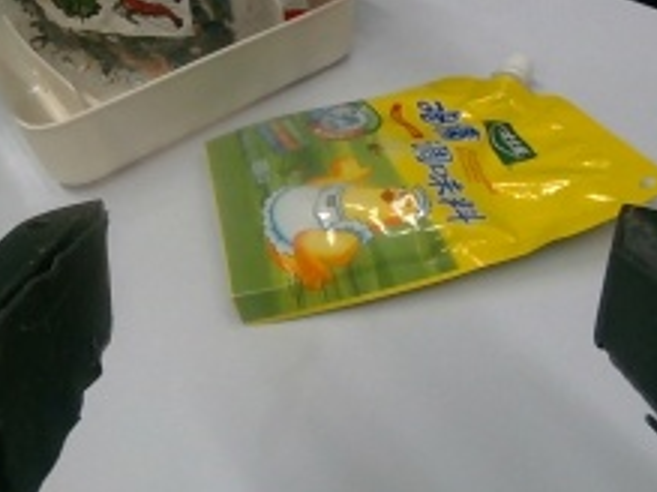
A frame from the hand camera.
(1) Measure how far the surface at (235, 460) and the surface at (418, 94) are from each other.
Solution: about 23.1 centimeters
(2) Find the distance between the surface at (445, 28) and the camera.
Solution: about 45.3 centimeters
(3) Pick the nearer of the surface at (91, 70) and the surface at (652, 487).
Solution: the surface at (652, 487)
(4) How far is the surface at (91, 70) to the surface at (211, 118)?
Solution: about 8.8 centimeters
(5) Please tell me the depth of the surface at (211, 118) as seen from the camera.
Solution: about 38.8 centimeters
